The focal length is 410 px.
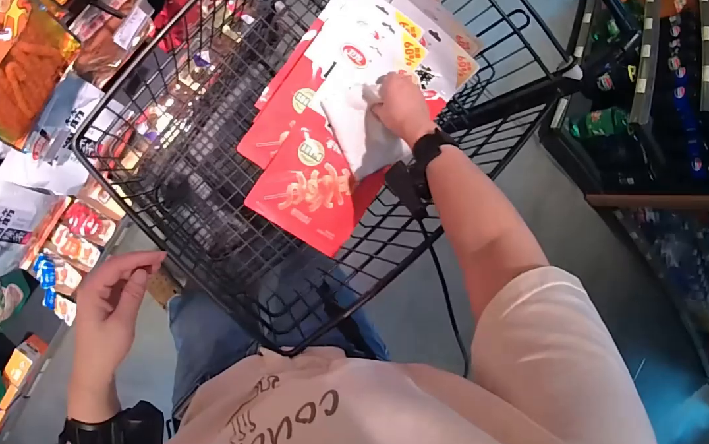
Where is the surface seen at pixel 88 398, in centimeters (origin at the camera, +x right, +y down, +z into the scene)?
(-21.0, 16.2, 26.6)

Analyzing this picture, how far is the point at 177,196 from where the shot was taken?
110.0 cm

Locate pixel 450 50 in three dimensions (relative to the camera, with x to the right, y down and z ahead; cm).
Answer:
(16.1, -25.4, 57.7)

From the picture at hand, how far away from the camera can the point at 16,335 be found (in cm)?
88.9

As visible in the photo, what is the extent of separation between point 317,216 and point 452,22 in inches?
14.12

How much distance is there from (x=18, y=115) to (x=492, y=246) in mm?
538

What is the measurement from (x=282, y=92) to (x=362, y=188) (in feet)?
0.62

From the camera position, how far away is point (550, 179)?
5.448 feet

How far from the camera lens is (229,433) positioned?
0.849 ft

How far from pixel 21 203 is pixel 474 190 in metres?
0.76

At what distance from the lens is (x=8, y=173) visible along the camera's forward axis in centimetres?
48.2

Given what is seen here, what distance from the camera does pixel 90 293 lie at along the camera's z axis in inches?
11.14

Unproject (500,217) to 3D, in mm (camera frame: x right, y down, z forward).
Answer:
(131, -1, 345)

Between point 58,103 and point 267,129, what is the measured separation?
0.36m

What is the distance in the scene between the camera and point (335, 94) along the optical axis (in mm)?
565

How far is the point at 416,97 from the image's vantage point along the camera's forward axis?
20.24 inches

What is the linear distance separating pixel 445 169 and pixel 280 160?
0.26 meters

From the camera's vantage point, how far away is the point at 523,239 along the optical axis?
328mm
